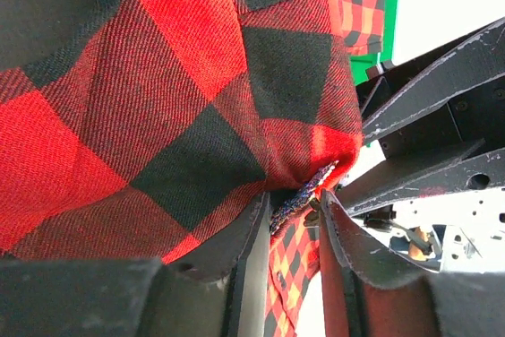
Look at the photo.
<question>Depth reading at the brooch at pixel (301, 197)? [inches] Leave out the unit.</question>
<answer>6.0</answer>
